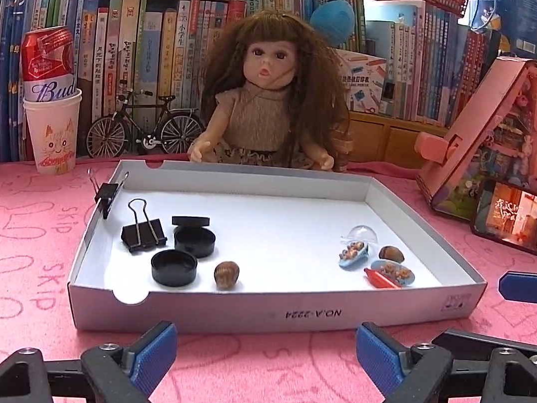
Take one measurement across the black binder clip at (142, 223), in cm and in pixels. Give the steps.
Physical size ≈ 3.2 cm
Edges: (121, 233), (157, 218)
Size in pixels = √((157 - 121)² + (233 - 218)²) = 39 px
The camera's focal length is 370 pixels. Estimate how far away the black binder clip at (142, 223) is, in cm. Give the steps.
Depth = focal length · physical size / size in pixels = 370 · 3.2 / 39 = 30.4 cm
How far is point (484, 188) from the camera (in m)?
0.433
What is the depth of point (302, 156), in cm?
47.1
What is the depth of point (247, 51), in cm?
41.9
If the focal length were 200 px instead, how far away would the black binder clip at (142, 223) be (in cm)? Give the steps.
Depth = focal length · physical size / size in pixels = 200 · 3.2 / 39 = 16.4 cm
